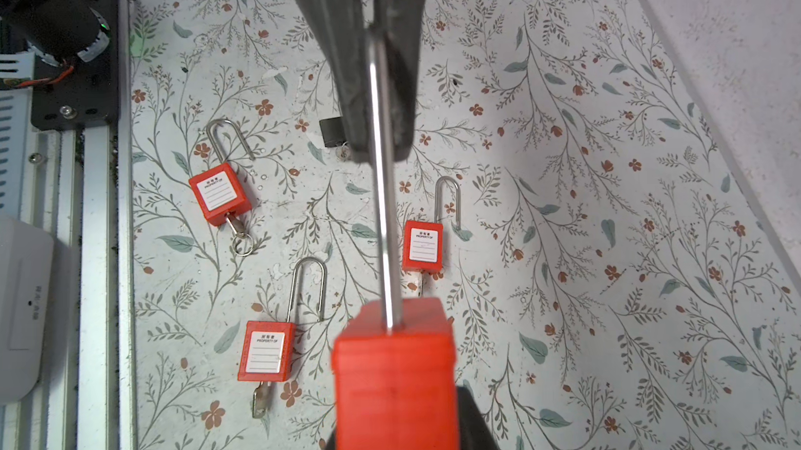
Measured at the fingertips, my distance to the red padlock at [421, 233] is 9.3in.
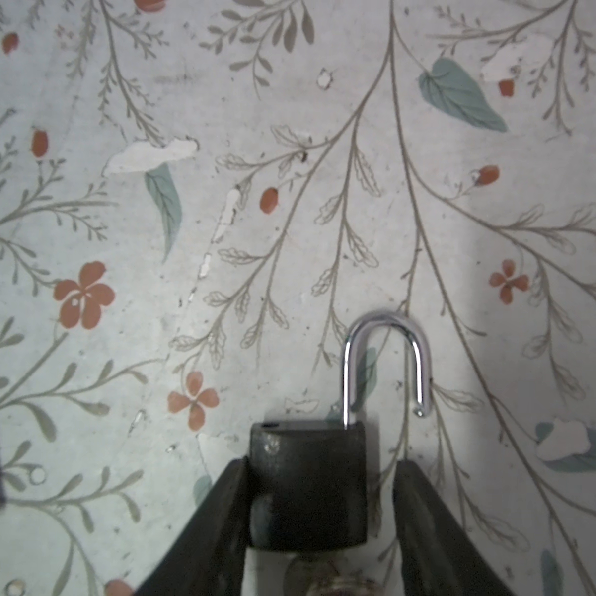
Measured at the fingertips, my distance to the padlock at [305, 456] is 0.5in.
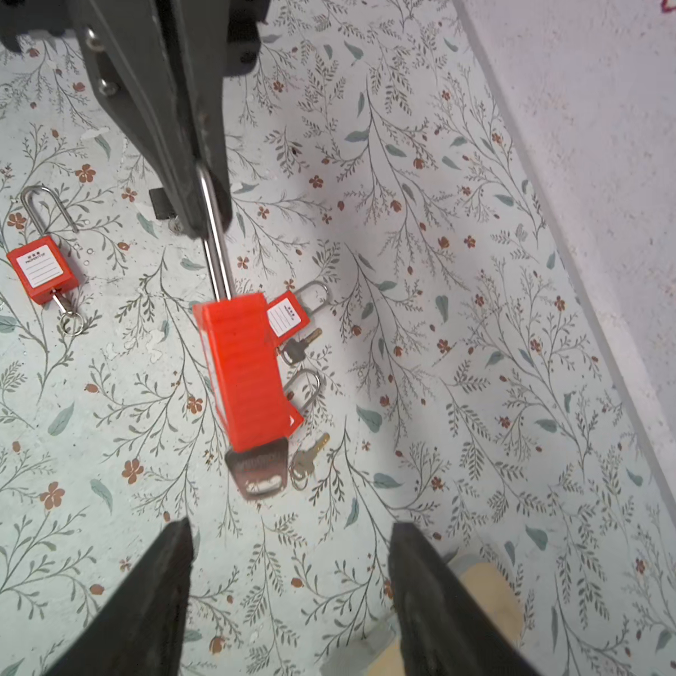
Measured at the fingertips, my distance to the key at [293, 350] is 12.0in.
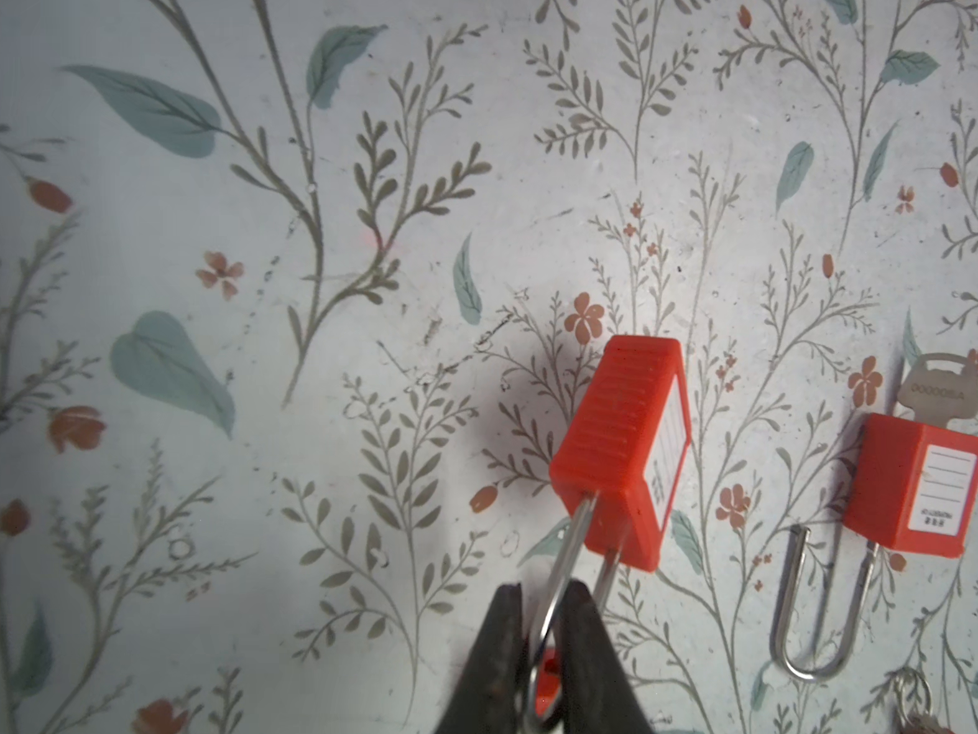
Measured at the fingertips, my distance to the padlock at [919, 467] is 5.9in.
